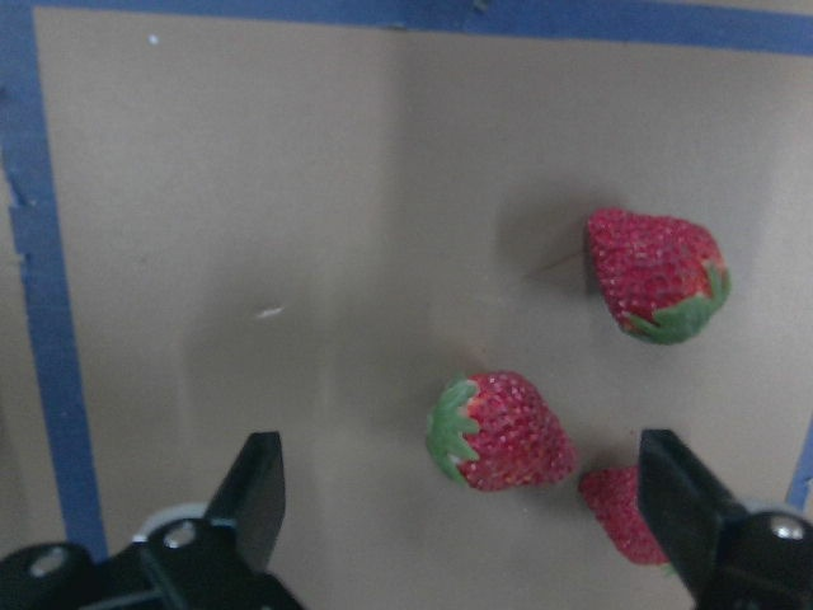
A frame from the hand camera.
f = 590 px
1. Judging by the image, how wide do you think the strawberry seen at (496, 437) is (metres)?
Just about 0.035 m.
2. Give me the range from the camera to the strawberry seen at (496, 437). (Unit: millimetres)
Somewhere near 147 mm.
